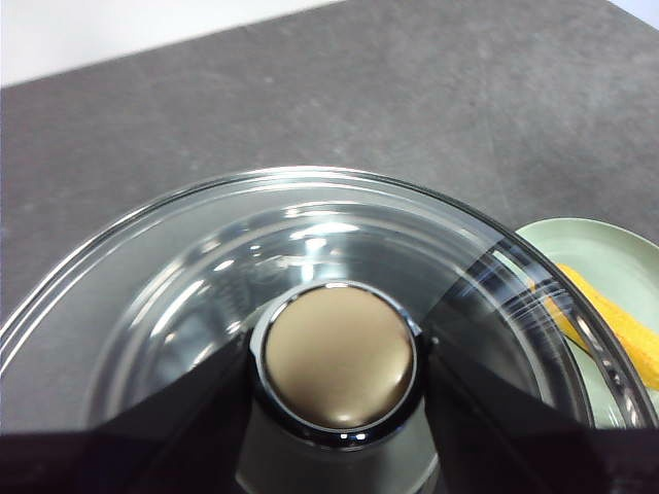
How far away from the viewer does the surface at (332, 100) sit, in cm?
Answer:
Looks like 57.6 centimeters.
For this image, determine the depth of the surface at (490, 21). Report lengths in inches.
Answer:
The surface at (490, 21) sits about 27.8 inches away.
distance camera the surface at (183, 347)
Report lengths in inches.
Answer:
It's roughly 6.8 inches from the lens.
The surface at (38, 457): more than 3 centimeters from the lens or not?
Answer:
Yes.
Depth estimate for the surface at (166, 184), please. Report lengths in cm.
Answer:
Roughly 48.1 centimeters from the viewpoint.
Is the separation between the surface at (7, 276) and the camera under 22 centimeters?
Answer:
No.
